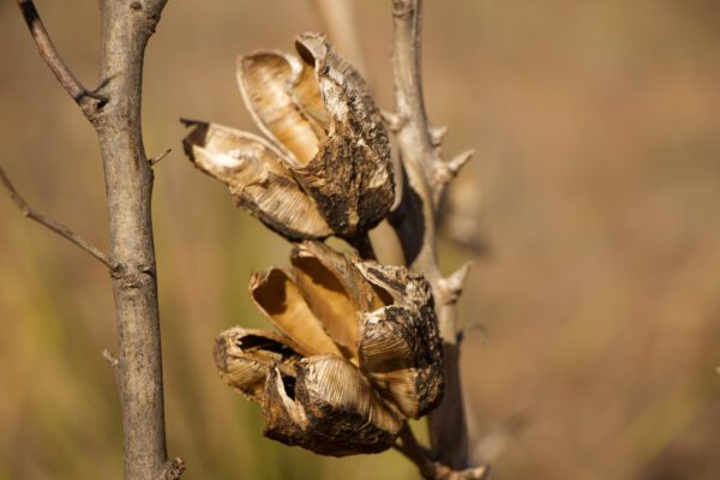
For my lab report, what is the width of the thorn-like stub @ 453,285? No need to be exact. Tell me briefly.
5 millimetres wide.
Give your best guess for how wide the seed capsule @ 339,353 is. No need to be exact. Tell me briefly.
Around 46 millimetres, I'd say.
what's the real distance the papery pod husk @ 324,130 to the thorn-like stub @ 453,285
No need to be exact. Tell me briefly.
About 50 millimetres.
how big is the thorn-like stub @ 453,285 lengthwise
No need to be exact. Answer in a sentence.
I make the thorn-like stub @ 453,285 about 12 millimetres.
what is distance of the thorn-like stub @ 453,285 to the camera
No need to be exact. Tell me briefly.
Looks like 281 millimetres.
